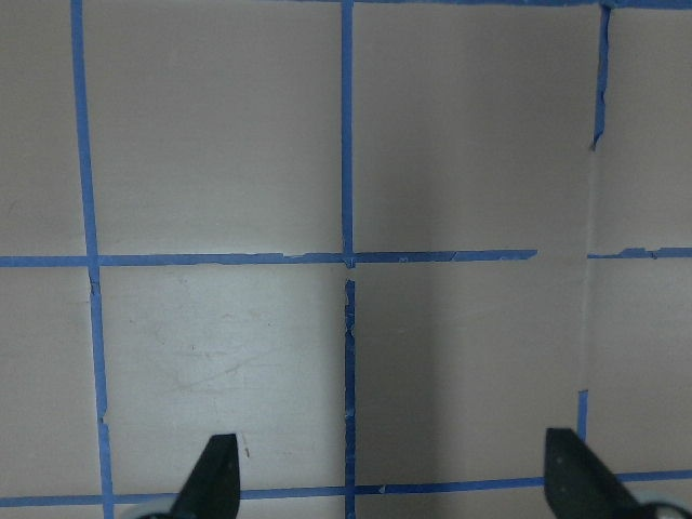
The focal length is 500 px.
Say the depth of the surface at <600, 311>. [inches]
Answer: 19.9
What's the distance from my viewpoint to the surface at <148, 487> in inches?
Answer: 19.6
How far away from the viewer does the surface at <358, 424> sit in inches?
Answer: 19.8
